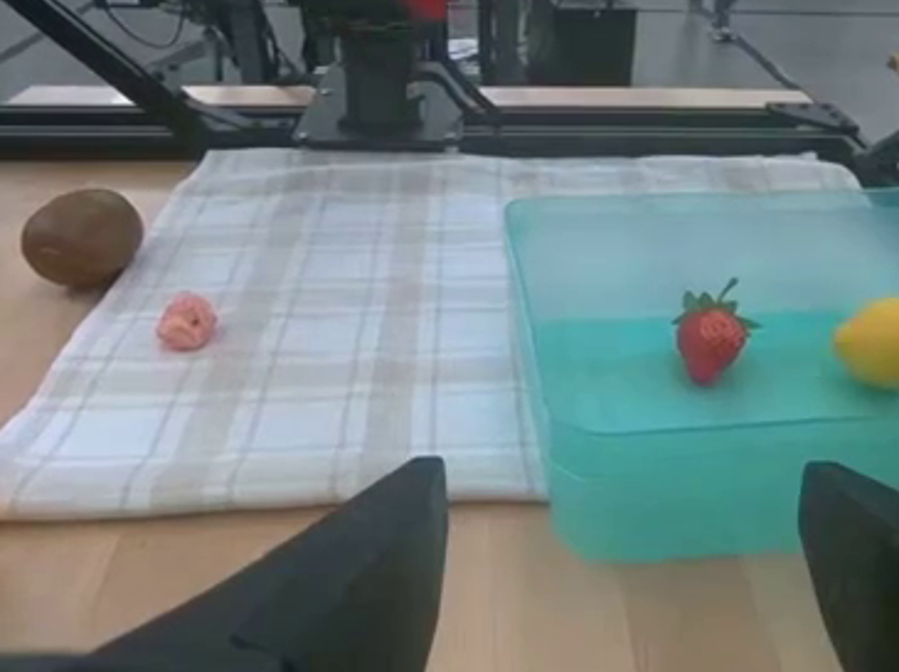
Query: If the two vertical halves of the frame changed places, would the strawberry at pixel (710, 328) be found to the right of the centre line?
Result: No.
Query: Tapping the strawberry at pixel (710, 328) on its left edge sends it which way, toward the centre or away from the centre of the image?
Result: Away from the centre.
